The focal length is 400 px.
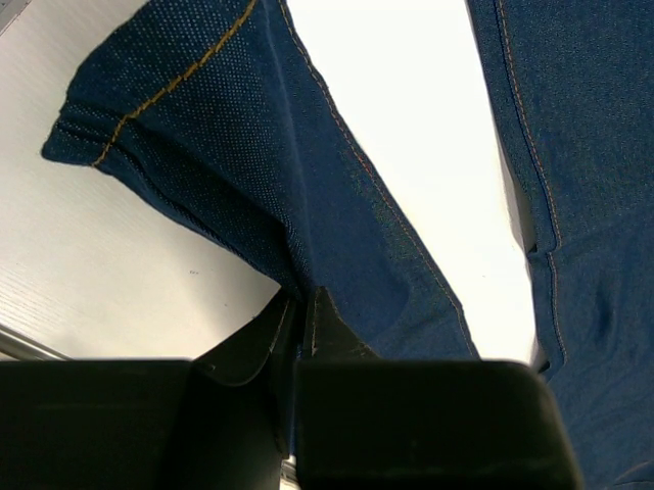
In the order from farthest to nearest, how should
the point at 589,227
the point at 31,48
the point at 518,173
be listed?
1. the point at 589,227
2. the point at 518,173
3. the point at 31,48

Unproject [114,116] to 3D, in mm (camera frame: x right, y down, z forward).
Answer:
(-63, -40, 122)

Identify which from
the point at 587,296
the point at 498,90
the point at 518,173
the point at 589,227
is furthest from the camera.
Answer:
the point at 587,296

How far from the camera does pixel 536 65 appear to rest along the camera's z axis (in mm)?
217

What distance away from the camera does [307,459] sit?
0.030m

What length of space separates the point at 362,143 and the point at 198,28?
0.133 metres

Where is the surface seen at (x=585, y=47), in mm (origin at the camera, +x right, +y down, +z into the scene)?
(144, -109, 214)

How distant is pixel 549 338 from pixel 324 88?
0.314 meters

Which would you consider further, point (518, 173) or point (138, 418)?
point (518, 173)

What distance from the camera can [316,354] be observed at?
0.273 ft

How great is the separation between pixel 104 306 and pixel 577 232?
0.347 metres

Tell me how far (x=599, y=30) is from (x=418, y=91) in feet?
0.324

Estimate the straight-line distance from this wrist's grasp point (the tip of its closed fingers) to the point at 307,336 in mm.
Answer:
54

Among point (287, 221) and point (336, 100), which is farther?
point (336, 100)

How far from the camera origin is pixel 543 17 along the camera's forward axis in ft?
0.665

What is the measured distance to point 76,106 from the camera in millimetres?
119

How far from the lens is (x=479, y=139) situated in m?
0.241

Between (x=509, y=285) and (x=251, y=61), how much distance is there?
0.280m

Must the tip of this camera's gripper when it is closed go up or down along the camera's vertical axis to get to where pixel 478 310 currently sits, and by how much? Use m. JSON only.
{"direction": "down", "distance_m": 0.036}

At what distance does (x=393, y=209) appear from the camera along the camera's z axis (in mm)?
262

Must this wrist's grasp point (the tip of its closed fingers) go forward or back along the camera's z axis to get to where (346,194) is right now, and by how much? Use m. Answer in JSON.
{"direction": "forward", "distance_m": 0.097}

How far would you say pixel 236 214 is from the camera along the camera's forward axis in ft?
0.453

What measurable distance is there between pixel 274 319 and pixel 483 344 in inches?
12.42

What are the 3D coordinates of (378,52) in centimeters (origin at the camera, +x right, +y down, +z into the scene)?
(3.0, -10.0, 20.3)

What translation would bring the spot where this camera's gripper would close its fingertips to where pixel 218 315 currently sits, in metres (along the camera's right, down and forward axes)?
(-0.071, 0.034, 0.154)

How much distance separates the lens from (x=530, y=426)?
31 mm

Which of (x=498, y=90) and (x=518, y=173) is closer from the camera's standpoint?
(x=498, y=90)
